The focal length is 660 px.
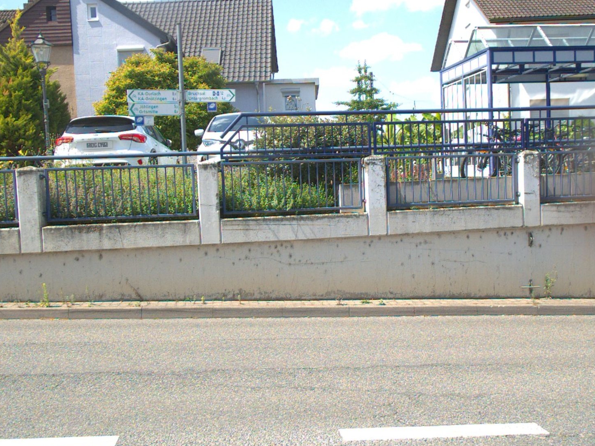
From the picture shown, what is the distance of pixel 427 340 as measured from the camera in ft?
26.2

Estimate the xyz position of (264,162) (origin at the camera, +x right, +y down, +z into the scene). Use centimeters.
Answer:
(-56, -99, 1126)

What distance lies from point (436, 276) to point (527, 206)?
1.83m

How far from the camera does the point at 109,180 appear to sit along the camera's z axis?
10.7 metres

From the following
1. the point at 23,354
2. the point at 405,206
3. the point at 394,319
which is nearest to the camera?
the point at 23,354

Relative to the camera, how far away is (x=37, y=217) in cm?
972

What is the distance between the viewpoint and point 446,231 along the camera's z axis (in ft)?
33.8

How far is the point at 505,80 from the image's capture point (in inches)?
612

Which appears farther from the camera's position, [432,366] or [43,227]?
[43,227]

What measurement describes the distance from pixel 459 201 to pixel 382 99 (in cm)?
4310

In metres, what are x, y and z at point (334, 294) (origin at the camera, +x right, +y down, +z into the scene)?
(0.58, 1.05, 10.24)

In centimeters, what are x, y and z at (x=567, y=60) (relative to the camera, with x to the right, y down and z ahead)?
(551, -316, 1317)

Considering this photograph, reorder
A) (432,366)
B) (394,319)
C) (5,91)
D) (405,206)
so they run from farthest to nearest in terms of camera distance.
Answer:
(5,91) > (405,206) > (394,319) > (432,366)

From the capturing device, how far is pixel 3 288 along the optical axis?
9803 mm

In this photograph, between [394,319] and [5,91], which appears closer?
[394,319]

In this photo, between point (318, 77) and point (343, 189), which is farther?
point (318, 77)

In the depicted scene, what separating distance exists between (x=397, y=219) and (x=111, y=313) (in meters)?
4.43

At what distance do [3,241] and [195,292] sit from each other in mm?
2811

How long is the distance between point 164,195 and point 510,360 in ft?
18.8

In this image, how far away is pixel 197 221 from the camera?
9.88m

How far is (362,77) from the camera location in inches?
2088

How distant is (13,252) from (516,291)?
772 centimetres

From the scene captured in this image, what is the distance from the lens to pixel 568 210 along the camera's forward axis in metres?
10.6
